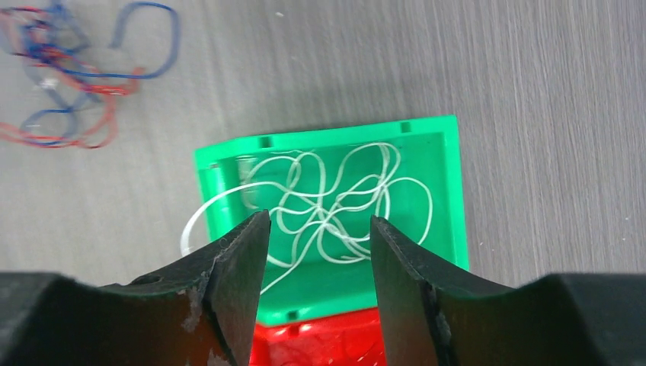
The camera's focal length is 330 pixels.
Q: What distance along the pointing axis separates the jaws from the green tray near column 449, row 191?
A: About 2.1 inches.
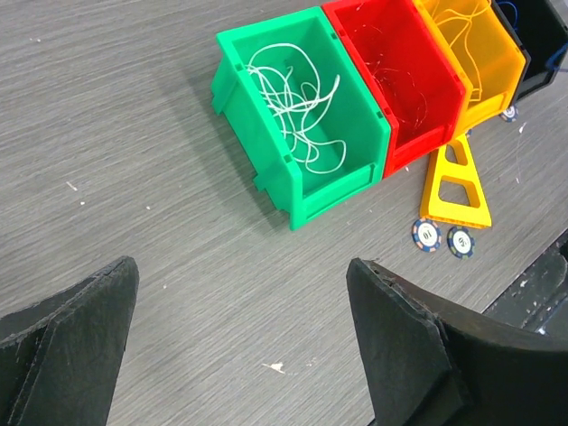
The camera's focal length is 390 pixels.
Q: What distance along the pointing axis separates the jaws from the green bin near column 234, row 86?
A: About 9.2 inches.
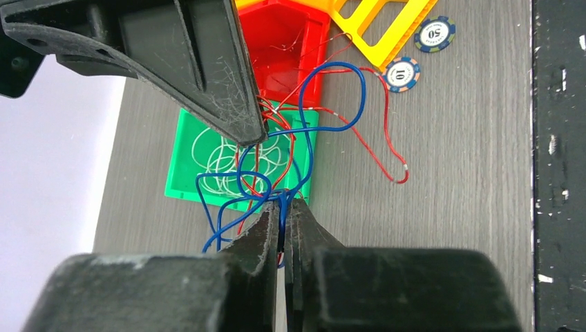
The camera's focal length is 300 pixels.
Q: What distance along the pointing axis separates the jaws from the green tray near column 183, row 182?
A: About 6.0 inches.
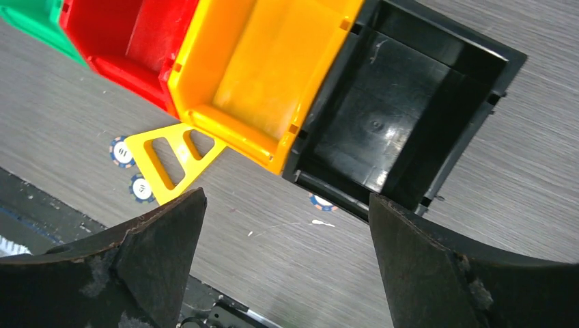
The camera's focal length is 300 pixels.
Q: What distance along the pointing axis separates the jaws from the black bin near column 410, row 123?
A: About 5.5 inches.
